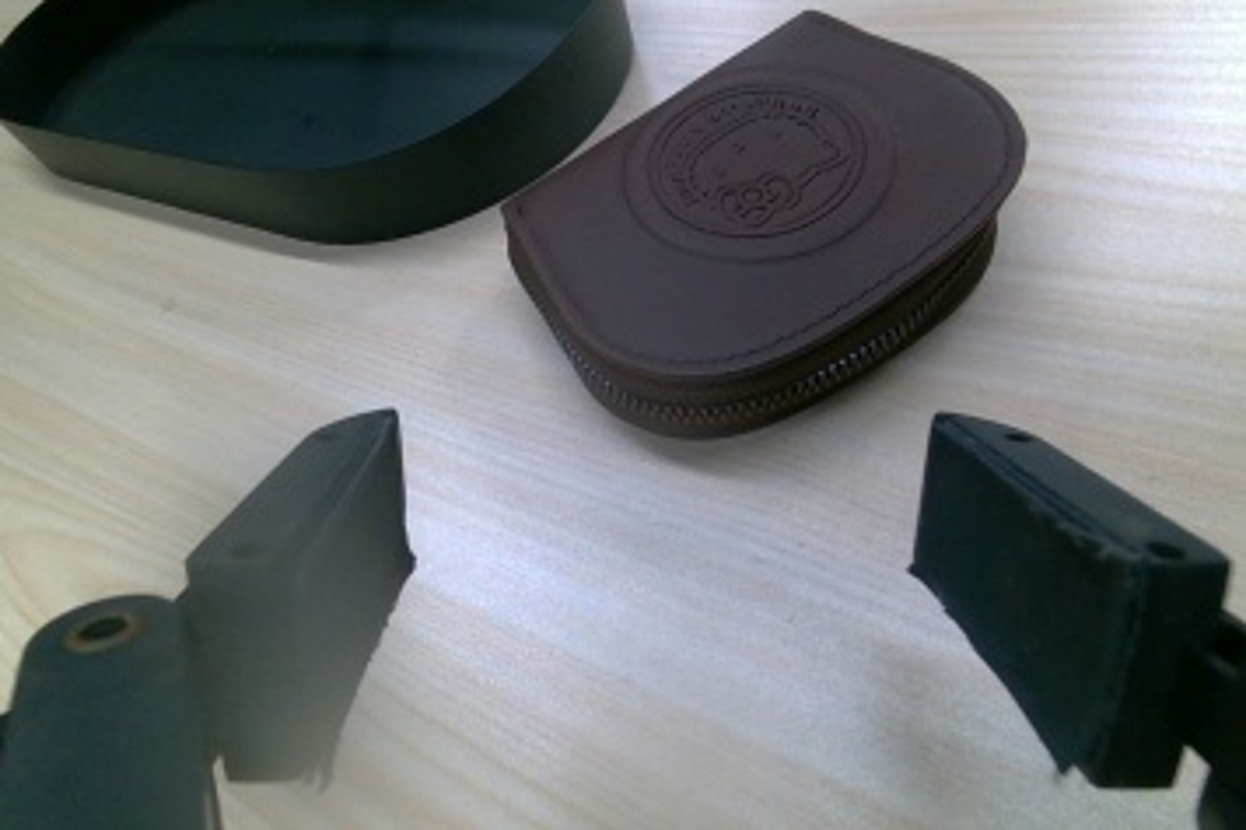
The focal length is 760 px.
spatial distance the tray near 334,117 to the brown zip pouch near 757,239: 8 inches
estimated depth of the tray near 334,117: 11 inches
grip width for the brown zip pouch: 4 inches
